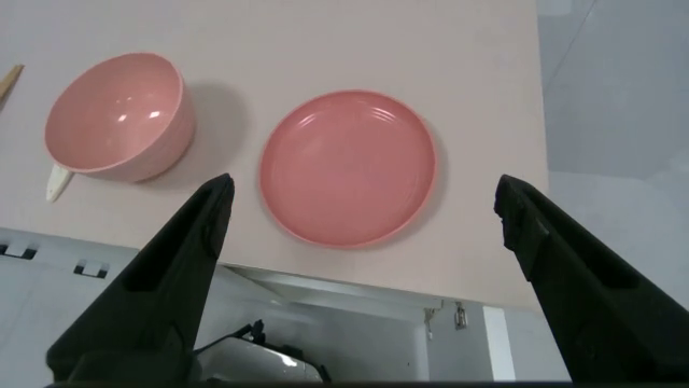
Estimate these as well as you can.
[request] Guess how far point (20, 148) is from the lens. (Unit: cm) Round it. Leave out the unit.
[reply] 44
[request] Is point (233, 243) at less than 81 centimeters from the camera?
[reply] Yes
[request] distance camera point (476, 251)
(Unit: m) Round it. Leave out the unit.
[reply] 0.30
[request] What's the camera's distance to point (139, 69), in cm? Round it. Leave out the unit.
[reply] 38
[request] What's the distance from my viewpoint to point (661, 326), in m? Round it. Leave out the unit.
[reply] 0.07
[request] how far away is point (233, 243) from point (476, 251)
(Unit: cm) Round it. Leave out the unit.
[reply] 23
